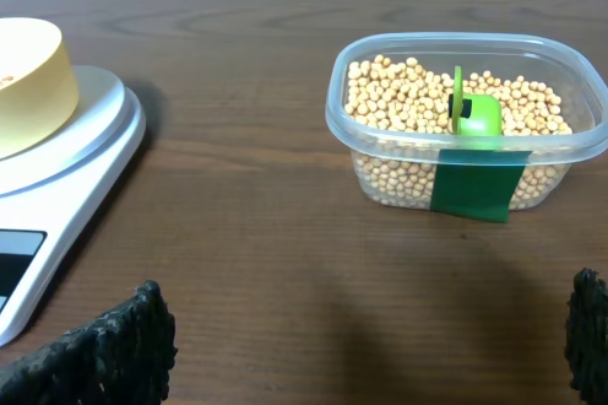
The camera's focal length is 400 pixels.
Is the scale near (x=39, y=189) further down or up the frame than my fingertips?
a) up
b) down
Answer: a
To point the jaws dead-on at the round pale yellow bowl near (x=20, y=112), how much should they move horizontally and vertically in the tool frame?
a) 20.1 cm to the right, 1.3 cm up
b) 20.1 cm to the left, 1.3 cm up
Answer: b
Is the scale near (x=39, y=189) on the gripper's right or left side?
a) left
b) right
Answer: a
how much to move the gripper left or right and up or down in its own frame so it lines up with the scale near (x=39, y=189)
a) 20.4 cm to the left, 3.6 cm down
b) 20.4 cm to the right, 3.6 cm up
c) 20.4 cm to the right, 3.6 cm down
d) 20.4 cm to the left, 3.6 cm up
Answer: a
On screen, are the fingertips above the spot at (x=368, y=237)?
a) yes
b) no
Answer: b
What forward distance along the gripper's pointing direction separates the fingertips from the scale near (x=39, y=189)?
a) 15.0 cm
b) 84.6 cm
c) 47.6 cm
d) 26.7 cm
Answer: a
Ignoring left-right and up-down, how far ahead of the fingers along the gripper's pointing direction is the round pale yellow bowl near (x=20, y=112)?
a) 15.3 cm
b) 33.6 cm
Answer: a
